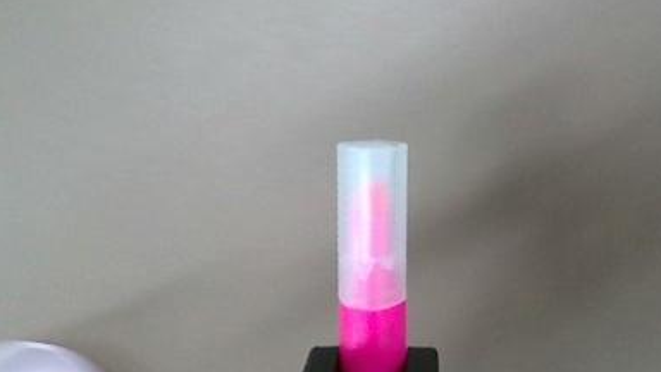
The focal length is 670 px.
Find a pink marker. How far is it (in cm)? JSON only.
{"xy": [370, 166], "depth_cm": 14.8}
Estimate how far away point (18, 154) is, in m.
0.340
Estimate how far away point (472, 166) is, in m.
0.331
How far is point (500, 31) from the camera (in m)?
0.318
